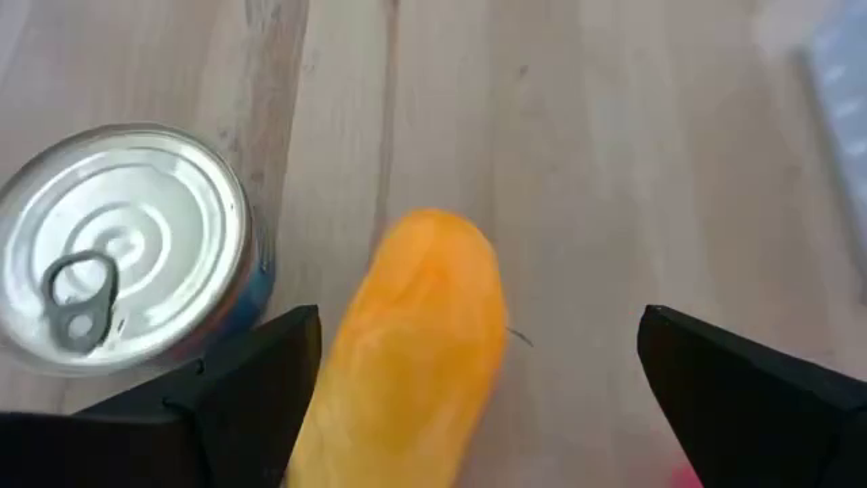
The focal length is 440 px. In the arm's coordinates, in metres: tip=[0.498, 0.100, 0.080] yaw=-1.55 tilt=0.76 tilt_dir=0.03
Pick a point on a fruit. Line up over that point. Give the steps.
Fruit: pixel (412, 338)
Where the gripper would land: (469, 345)
Error right in the image ≈ -0.019 m
Error up in the image ≈ 0.001 m
Image right, in the arm's axes = (cos(yaw), sin(yaw)) = (cos(-1.55), sin(-1.55)) = (0.021, -1.000)
Image up, in the arm's axes = (-sin(yaw), cos(yaw)) = (1.000, 0.021)
Move = error right × image right + error up × image up = -0.019 × (0.021, -1.000) + 0.001 × (1.000, 0.021) = (0.001, 0.019) m
Target = tip + move = (0.498, 0.100) + (0.001, 0.019) = (0.499, 0.119) m
Distance to move = √(0.001² + 0.019²) = 0.019 m
Lined up before the move (within 0.02 m)? 0.019 < 0.02, so yes
